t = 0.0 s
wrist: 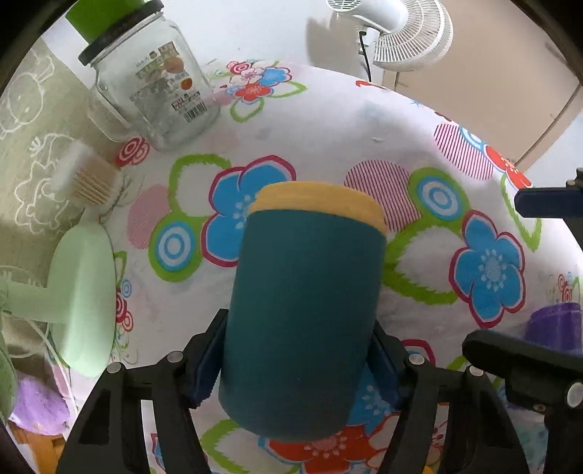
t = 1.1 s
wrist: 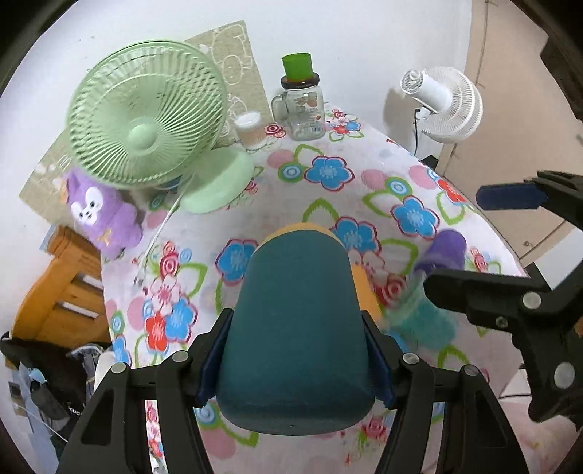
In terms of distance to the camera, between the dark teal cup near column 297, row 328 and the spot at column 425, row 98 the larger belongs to the spot at column 425, row 98.
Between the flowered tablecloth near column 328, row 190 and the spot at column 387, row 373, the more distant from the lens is the flowered tablecloth near column 328, row 190.
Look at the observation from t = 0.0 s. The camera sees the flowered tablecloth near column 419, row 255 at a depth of 124 millimetres.
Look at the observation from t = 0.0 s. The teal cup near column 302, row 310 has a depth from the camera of 74 millimetres.
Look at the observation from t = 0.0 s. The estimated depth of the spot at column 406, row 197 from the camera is 134 millimetres.
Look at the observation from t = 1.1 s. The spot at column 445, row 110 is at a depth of 473 millimetres.
